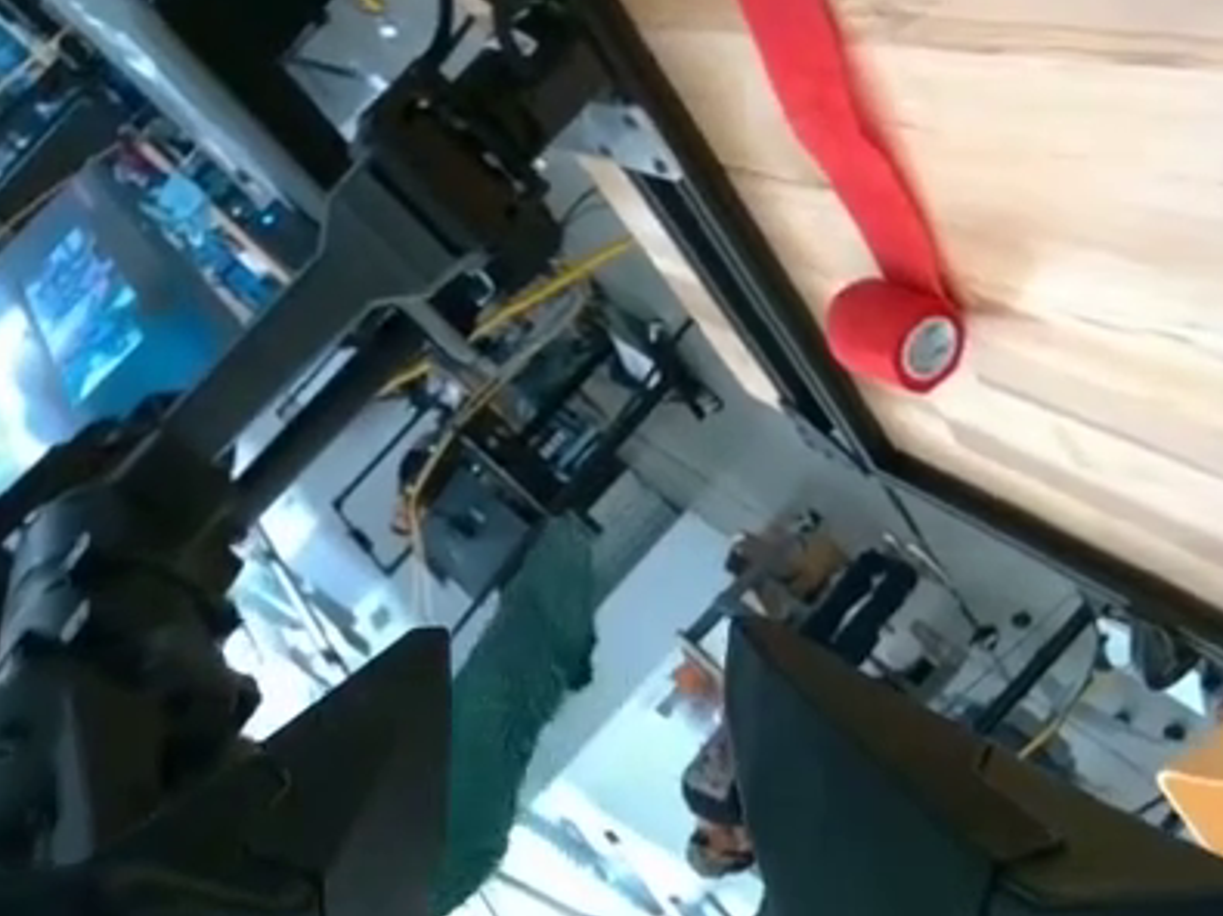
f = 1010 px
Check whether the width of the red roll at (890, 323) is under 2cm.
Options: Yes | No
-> No
